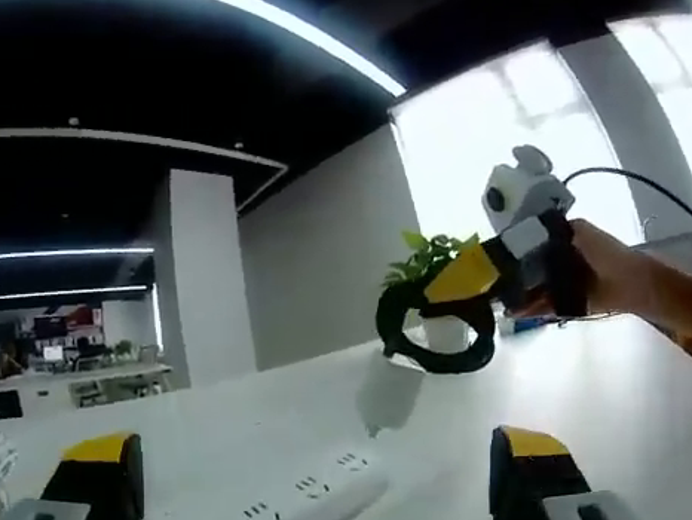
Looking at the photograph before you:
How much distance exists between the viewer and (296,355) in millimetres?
3240

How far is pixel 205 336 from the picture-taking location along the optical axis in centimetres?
245.0

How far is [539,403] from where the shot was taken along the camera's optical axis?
11.50 inches

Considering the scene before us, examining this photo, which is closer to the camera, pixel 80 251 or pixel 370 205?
pixel 370 205

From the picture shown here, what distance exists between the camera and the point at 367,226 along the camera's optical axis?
2780 millimetres

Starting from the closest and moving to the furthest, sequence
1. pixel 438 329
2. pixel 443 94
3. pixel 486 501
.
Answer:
pixel 486 501 < pixel 438 329 < pixel 443 94

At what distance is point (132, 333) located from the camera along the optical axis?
4.04 meters

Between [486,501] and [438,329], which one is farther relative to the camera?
[438,329]

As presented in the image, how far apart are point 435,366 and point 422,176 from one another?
8.106 feet

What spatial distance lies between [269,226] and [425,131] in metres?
2.08

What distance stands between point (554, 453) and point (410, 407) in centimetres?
35.9

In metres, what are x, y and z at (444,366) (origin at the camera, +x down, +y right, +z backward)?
(0.076, 0.074, -0.214)

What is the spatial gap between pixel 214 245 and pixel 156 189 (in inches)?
38.39

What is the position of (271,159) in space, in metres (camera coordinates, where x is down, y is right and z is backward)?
(-1.053, -0.753, -3.086)

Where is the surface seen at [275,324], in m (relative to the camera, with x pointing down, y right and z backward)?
(0.735, -0.801, -3.470)

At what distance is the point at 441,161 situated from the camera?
238.6 centimetres

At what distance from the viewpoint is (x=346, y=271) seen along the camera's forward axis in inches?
113.71

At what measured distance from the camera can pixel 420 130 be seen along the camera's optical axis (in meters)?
2.51

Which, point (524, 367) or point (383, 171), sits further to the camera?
point (383, 171)

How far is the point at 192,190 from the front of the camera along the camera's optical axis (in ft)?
8.90

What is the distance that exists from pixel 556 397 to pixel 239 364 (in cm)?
274.4

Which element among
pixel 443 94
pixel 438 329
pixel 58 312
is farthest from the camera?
pixel 58 312

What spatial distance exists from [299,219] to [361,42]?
1930 millimetres
